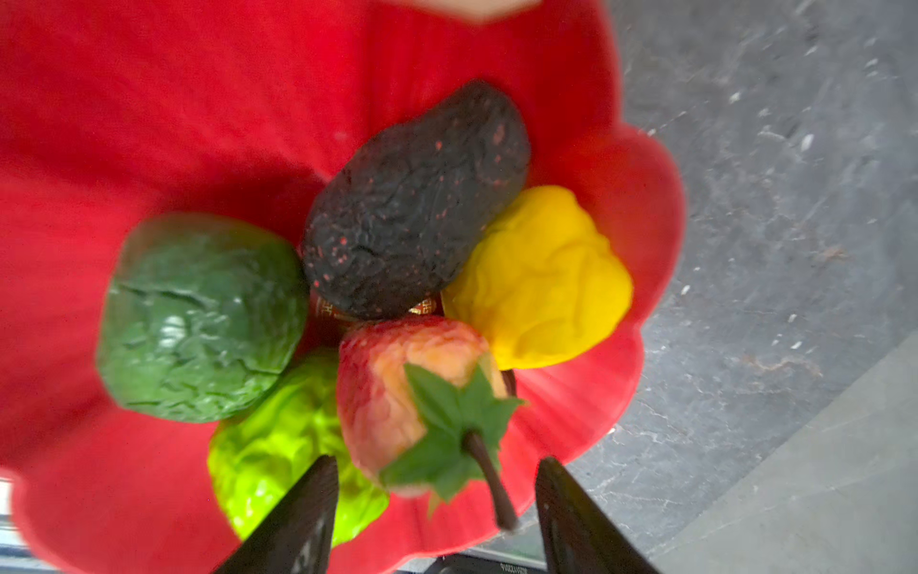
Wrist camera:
For a straight-on approach to the strawberry at 425,407, what lateral and vertical repositioning does the gripper need first, in m?
=> left by 0.002 meters, up by 0.027 meters
